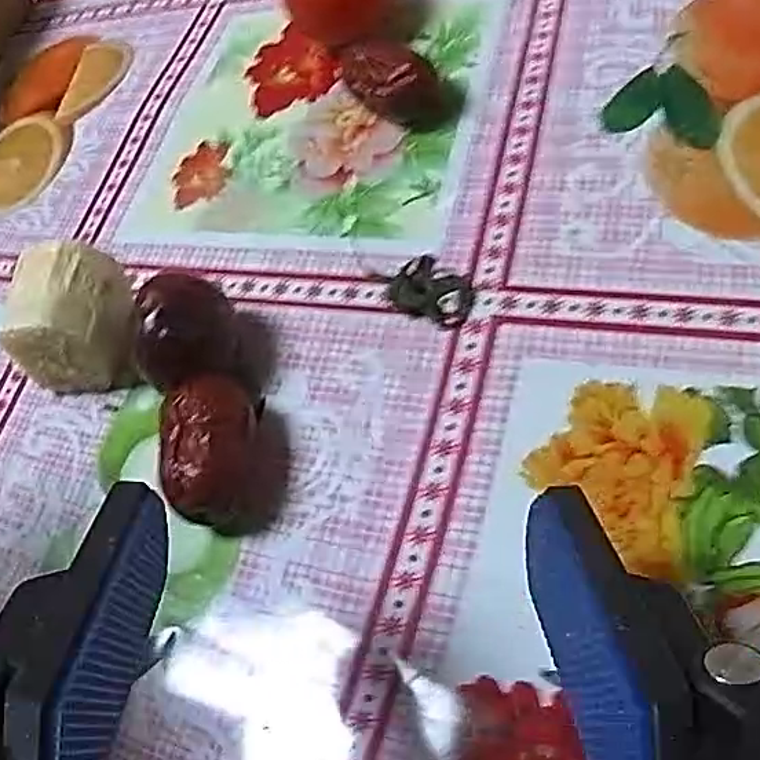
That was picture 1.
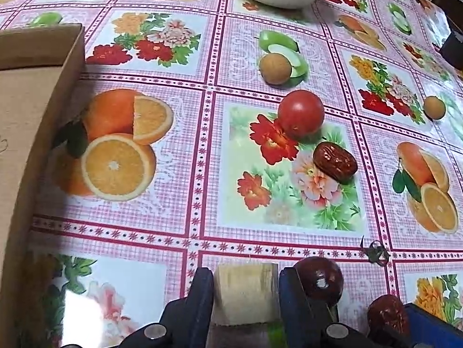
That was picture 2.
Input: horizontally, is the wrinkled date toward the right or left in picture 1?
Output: Left.
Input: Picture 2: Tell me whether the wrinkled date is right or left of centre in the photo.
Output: Right.
